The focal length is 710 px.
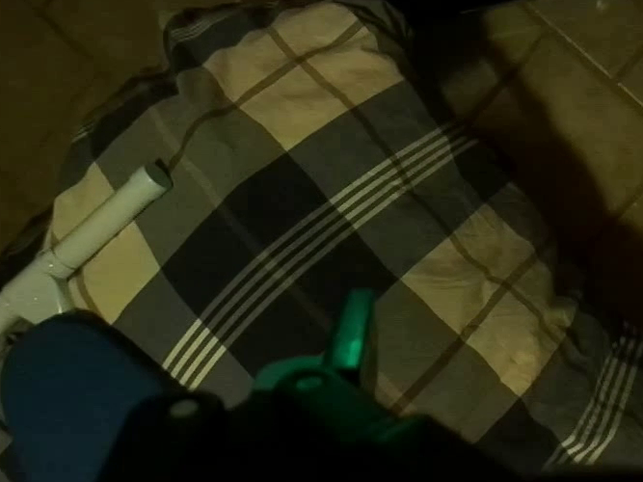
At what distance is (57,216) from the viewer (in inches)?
29.12

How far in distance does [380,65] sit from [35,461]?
0.488m

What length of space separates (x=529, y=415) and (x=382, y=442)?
1.833 feet

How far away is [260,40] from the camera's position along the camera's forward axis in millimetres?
734

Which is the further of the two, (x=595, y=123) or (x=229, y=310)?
(x=595, y=123)

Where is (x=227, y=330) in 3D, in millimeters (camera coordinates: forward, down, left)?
(632, 77, 78)

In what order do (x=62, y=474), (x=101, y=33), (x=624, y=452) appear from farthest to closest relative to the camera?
1. (x=101, y=33)
2. (x=62, y=474)
3. (x=624, y=452)

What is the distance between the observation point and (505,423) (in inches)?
23.78

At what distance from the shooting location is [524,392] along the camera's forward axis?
0.613 m

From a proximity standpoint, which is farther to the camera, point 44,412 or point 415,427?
point 44,412

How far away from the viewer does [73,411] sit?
0.676m

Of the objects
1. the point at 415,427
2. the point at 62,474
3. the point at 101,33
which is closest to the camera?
the point at 415,427

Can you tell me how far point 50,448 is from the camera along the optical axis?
2.249 ft

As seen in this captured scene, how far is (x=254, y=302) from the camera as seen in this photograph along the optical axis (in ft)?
2.055

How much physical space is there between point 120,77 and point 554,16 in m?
0.836

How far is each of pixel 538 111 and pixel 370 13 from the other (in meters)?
0.567

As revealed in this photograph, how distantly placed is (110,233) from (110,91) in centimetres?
85.0

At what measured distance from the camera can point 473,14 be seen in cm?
123.2

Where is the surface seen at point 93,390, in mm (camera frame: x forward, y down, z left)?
(669, 132, 196)

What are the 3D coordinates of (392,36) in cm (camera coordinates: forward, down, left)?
(75.1, -22.0, -7.7)

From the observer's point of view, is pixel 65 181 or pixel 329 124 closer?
pixel 329 124

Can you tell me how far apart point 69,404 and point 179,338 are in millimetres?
119

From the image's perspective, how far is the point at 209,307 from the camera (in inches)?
25.12
